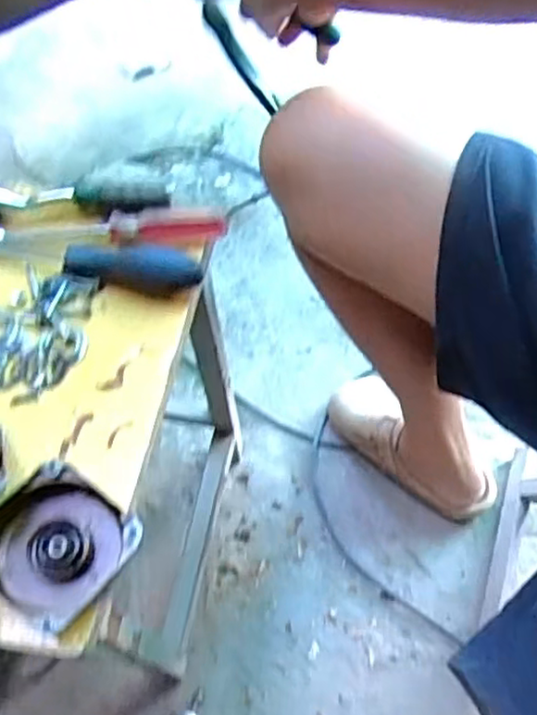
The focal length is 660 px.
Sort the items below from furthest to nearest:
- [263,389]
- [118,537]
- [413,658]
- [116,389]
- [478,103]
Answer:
[263,389]
[413,658]
[478,103]
[116,389]
[118,537]

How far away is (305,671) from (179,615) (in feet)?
0.541

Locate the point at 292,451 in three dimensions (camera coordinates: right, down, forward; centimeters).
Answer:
(3.2, 12.8, 87.9)

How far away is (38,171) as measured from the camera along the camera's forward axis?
1.211 m

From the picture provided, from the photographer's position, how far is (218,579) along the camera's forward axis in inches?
31.27

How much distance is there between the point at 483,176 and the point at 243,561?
0.526m

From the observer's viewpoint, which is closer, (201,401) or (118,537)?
(118,537)

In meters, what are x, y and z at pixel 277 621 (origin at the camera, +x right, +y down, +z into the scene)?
(0.010, 0.319, 0.764)

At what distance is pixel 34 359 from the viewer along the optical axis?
46.5 cm

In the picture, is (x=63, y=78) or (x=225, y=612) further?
(x=63, y=78)

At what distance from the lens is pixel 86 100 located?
4.259 ft

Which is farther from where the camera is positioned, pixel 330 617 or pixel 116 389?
pixel 330 617

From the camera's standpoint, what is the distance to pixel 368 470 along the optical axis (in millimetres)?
860

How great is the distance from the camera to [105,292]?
19.54 inches

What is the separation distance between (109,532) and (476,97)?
397 mm

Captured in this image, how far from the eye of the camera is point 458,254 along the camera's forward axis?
505 mm

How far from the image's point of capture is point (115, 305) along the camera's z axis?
492mm

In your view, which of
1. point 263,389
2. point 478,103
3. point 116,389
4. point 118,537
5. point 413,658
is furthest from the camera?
point 263,389

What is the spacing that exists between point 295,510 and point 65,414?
45.3cm

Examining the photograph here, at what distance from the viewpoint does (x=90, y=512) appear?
0.401m

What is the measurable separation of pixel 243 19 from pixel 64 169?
63.1 centimetres

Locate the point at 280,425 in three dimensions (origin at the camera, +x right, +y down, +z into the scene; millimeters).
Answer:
(17, 95, 901)

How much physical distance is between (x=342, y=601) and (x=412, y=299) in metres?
0.396
